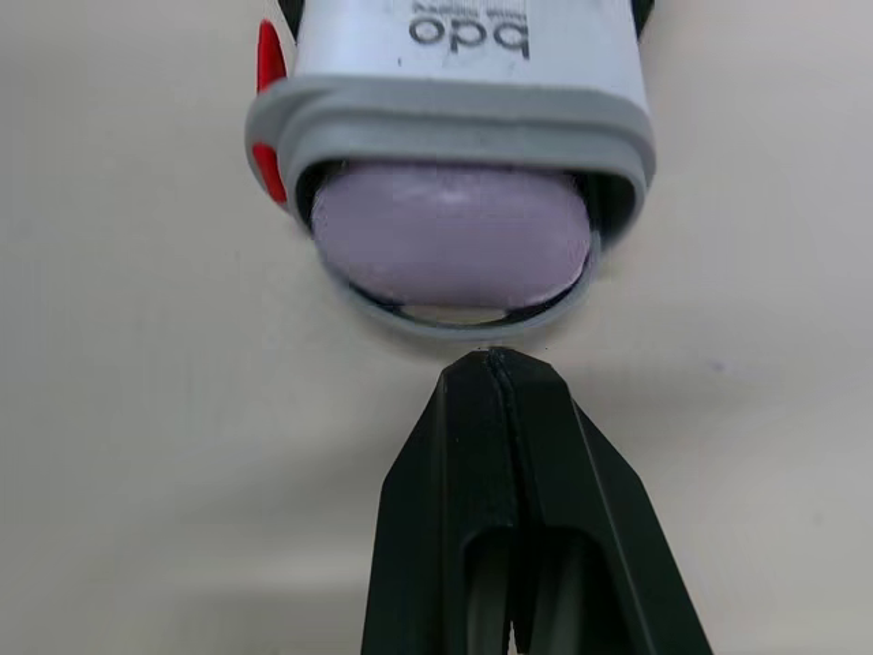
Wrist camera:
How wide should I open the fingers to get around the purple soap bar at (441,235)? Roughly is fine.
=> approximately 24 mm
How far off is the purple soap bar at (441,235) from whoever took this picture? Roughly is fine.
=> approximately 85 mm
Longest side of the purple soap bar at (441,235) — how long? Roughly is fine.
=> approximately 47 mm
